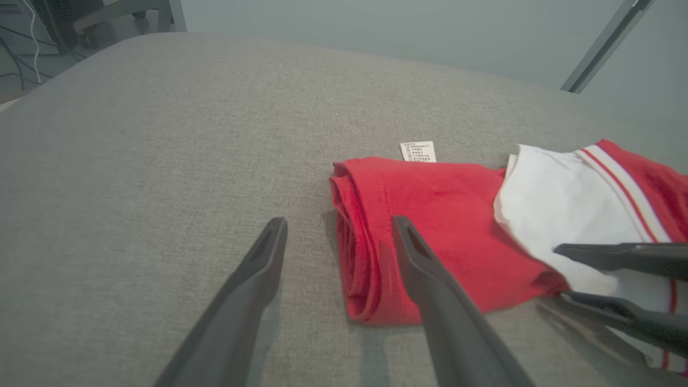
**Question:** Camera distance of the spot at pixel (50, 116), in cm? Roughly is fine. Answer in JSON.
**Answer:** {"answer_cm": 19}

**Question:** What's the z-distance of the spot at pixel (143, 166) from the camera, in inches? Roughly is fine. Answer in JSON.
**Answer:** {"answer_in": 7}

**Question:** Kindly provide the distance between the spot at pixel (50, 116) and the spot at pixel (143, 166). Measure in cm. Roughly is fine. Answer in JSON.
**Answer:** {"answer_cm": 11}

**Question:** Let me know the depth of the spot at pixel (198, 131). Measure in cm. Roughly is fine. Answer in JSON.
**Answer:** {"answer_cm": 20}

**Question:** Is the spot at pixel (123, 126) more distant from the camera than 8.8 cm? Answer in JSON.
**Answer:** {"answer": true}

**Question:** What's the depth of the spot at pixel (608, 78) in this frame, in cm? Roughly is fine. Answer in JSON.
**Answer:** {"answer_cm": 60}

